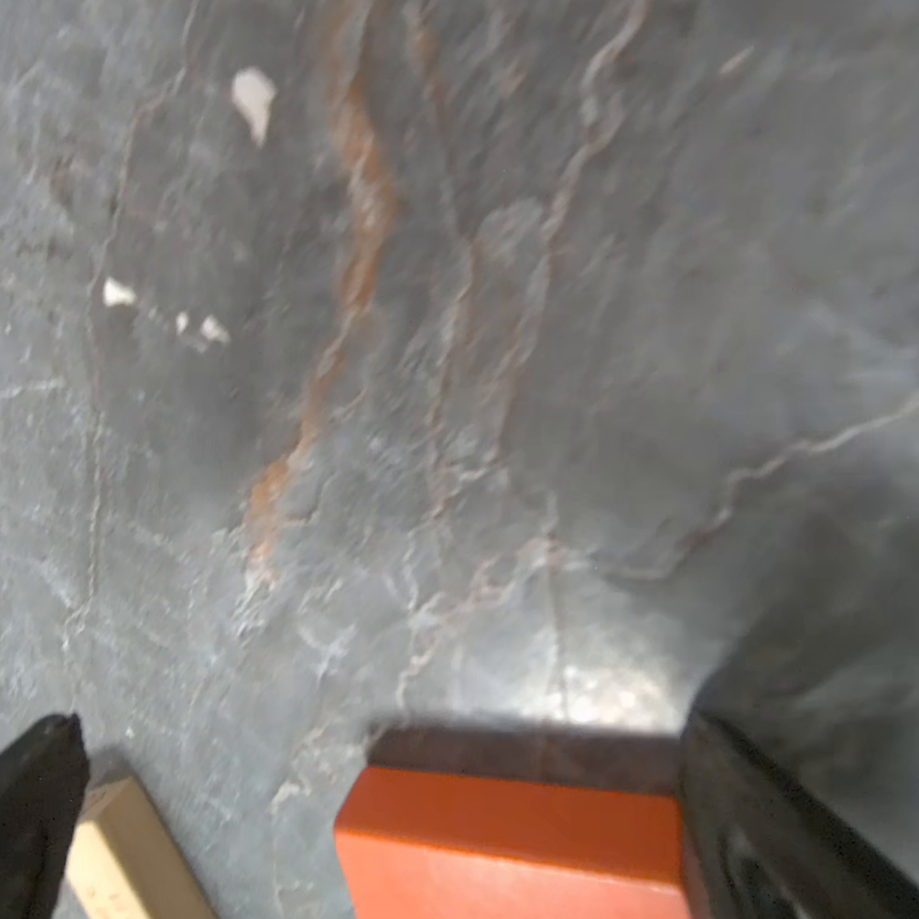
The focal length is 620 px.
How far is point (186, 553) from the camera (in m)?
0.13
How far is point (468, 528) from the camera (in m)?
0.10
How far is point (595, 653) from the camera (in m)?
0.10
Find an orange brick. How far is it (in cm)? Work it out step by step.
Pixel: (469, 861)
Opposite edges: (339, 855), (686, 855)
Size in the image = 686 − 339 = 347 px
Real size ≈ 6.0 cm
Distance = focal length × real size / size in the image = 620 × 6.0 / 347 = 10.7 cm
